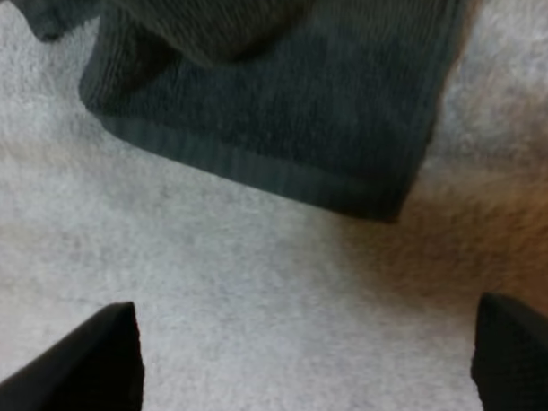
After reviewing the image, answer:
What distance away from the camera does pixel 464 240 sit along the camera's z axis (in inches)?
7.47

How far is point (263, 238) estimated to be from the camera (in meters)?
0.226

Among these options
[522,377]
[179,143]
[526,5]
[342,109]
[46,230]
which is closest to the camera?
[522,377]

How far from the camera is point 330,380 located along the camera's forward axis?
8.65 inches

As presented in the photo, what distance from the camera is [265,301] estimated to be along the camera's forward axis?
229mm

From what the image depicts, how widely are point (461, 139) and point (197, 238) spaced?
0.118 m

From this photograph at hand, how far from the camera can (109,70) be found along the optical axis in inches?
9.26

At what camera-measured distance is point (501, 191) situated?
0.183 m

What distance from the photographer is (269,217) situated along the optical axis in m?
0.224

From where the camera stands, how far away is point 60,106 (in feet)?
0.879

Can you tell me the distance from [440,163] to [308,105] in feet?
0.179

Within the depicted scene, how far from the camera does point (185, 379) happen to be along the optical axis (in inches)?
10.04

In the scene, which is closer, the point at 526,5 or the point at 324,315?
the point at 526,5

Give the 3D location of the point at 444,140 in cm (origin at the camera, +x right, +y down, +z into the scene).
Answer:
(5.9, -2.2, 18.9)

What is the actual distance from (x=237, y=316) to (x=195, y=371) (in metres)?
0.038

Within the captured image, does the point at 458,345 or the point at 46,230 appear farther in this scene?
the point at 46,230

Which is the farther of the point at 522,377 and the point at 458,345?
the point at 458,345

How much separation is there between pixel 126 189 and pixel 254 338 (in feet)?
0.298

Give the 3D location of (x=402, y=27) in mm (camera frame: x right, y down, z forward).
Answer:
(45, -62, 192)

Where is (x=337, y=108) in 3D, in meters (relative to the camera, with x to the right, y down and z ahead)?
(0.024, -0.036, 0.205)

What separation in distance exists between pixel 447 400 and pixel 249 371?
0.273 ft

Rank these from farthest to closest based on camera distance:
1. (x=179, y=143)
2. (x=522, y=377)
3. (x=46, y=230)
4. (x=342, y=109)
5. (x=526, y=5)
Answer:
(x=46, y=230)
(x=179, y=143)
(x=342, y=109)
(x=526, y=5)
(x=522, y=377)

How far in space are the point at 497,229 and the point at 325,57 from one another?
0.087 meters
